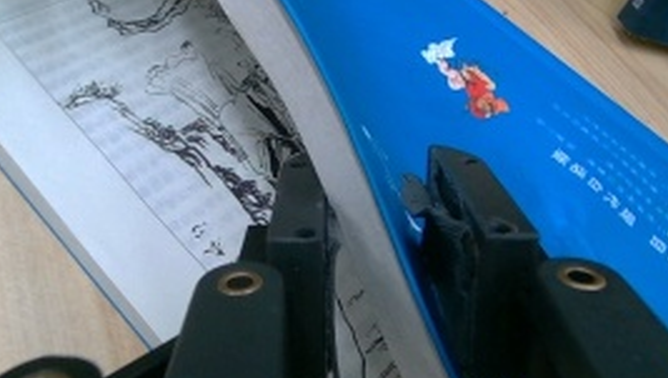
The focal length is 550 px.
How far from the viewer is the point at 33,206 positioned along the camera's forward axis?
0.529 ft

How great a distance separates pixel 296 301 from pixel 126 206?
0.106 meters

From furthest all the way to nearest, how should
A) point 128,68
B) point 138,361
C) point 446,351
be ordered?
point 128,68 > point 446,351 > point 138,361

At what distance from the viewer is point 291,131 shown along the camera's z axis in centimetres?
19.0

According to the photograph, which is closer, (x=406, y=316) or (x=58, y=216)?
(x=406, y=316)

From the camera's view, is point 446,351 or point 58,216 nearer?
point 446,351

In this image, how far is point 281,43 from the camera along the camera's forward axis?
0.313 feet

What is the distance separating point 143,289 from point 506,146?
11.7 centimetres

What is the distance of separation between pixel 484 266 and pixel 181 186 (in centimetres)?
11.9

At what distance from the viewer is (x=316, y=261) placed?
76 millimetres

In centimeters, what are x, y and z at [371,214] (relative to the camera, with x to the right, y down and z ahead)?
(0.6, 0.4, 9.3)

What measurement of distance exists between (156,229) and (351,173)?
9.1 centimetres

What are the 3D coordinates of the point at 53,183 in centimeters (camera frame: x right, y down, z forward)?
(-8.4, -0.2, 16.3)

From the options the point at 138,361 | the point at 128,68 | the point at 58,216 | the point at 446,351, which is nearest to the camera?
the point at 138,361

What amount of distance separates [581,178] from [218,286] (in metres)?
0.142

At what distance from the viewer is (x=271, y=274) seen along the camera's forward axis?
2.84 inches

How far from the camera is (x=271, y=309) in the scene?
65 mm

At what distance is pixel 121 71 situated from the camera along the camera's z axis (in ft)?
0.618

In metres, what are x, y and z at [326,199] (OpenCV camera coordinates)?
(-0.001, 0.002, 0.092)

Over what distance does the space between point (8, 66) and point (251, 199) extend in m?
0.093

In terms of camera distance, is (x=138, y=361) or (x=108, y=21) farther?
(x=108, y=21)

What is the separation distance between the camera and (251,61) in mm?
202

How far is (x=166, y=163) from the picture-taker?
6.88 inches
